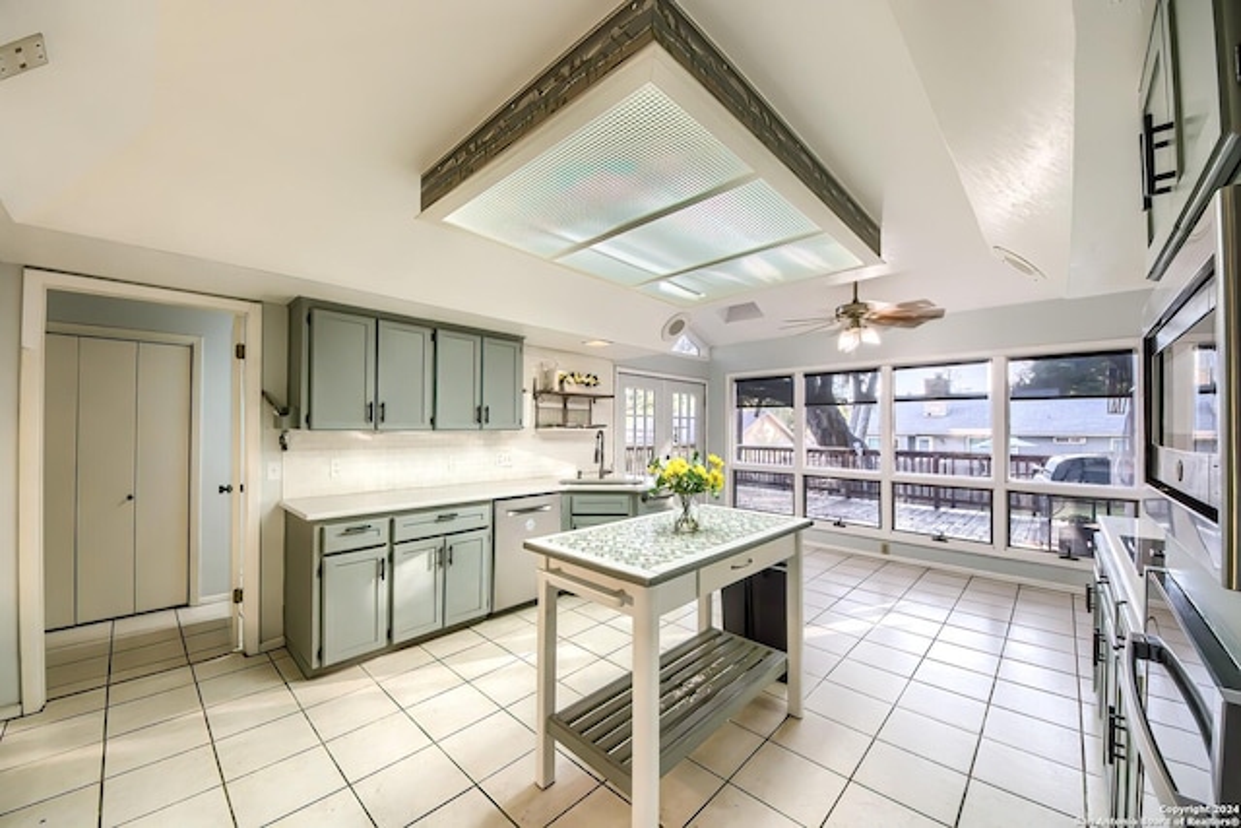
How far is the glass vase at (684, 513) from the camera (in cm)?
239.1
